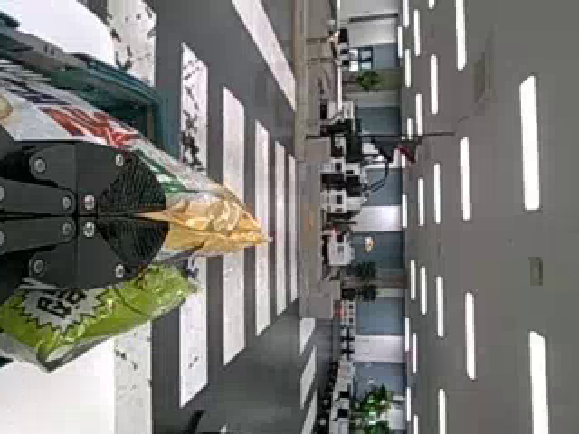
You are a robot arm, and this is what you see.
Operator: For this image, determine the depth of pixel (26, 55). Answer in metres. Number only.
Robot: 0.255
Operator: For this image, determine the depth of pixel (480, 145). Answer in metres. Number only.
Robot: 5.432
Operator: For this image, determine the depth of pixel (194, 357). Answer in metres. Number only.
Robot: 2.581
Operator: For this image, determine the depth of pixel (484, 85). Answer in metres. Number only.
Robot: 5.135
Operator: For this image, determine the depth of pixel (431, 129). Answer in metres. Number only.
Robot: 8.733
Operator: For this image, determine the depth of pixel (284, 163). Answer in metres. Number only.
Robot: 5.598
